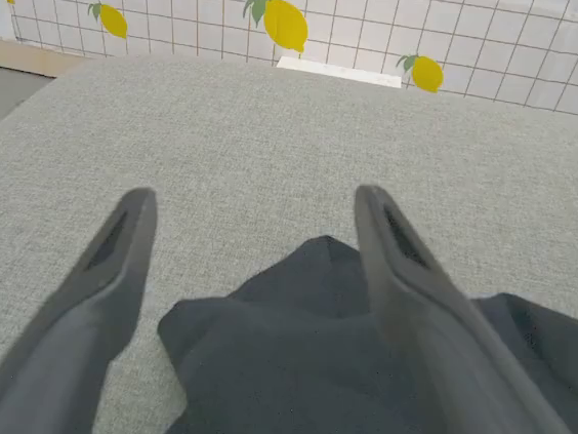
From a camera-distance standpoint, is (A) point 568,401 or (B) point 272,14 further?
(B) point 272,14

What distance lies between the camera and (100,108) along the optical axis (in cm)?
33.4

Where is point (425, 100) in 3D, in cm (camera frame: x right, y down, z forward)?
(10.3, -9.0, 38.6)

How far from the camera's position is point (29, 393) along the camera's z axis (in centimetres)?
6.4

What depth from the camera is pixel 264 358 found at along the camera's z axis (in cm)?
18.3

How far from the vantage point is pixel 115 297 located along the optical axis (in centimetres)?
8.3

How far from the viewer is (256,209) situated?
258 mm

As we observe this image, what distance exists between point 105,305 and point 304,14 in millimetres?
849

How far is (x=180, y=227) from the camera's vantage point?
24.5 cm

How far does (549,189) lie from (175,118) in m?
0.228

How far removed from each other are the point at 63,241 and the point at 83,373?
17.8 centimetres

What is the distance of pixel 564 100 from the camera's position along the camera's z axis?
2.846 feet

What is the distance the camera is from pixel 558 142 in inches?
13.52

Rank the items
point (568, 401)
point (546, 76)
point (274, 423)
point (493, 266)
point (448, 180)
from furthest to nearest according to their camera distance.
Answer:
point (546, 76), point (448, 180), point (493, 266), point (568, 401), point (274, 423)

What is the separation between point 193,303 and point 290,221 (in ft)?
0.233

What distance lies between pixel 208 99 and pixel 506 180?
19.7cm

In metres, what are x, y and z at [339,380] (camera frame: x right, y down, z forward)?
(0.017, 0.056, 0.183)

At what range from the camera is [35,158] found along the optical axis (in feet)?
0.931

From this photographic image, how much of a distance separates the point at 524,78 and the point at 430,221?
71.7cm

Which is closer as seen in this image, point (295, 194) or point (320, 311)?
point (320, 311)

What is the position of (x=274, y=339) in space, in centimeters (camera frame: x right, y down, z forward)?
(-0.6, 4.4, 18.7)

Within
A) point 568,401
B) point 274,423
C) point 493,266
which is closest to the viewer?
point 274,423
